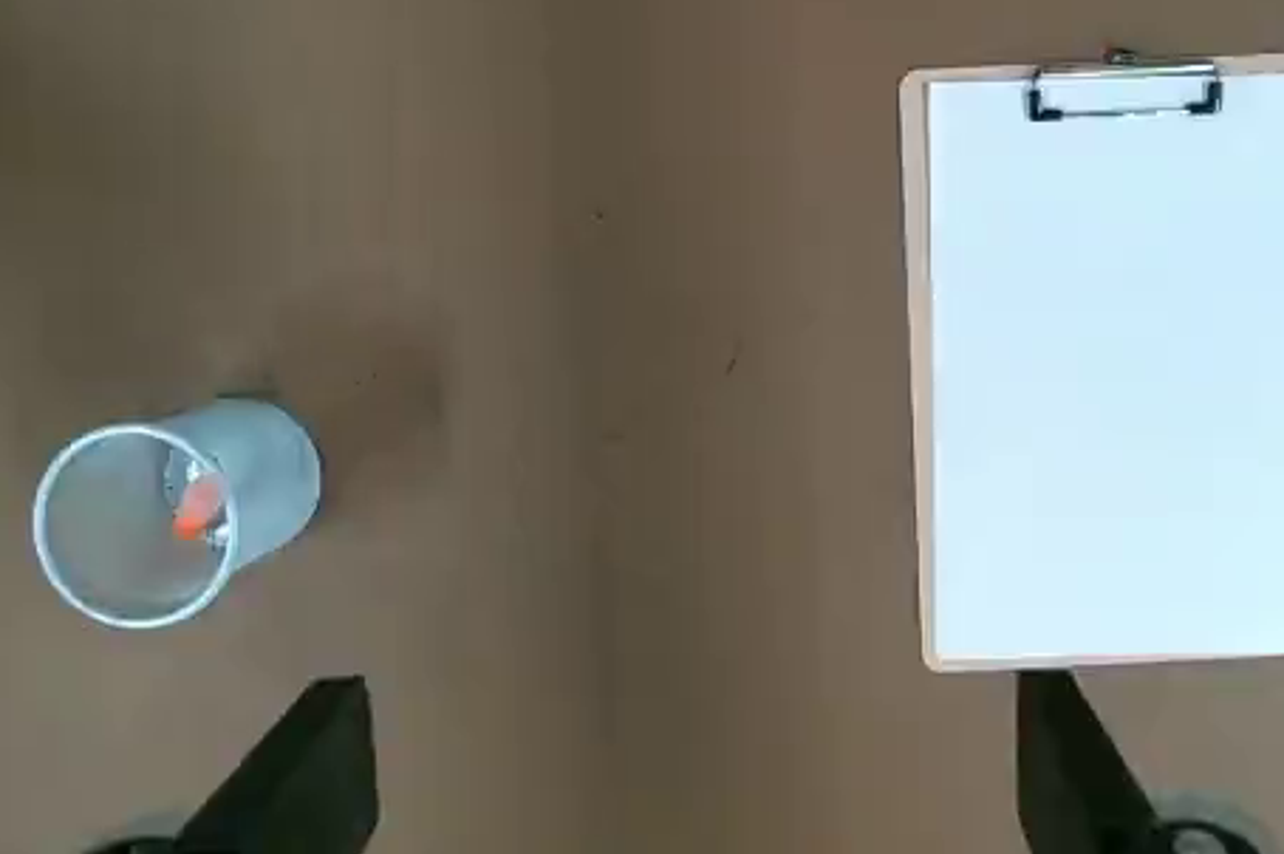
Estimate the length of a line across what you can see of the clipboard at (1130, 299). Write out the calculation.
Real span ≈ 31.6 cm
Edge pixels: (1121, 51), (1144, 659)
Span in the image = √((1144 − 1121)² + (659 − 51)²) = 608 px
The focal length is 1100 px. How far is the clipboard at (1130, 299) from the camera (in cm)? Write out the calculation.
Distance from the camera = focal length × real span / span in the image = 1100 × 31.6 / 608 = 57.2 cm
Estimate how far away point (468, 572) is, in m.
0.570
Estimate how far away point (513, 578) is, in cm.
57.0
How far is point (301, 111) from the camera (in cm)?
55.8
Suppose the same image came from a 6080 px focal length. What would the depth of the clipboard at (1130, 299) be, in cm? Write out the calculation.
Distance from the camera = focal length × real span / span in the image = 6080 × 31.6 / 608 = 316.0 cm
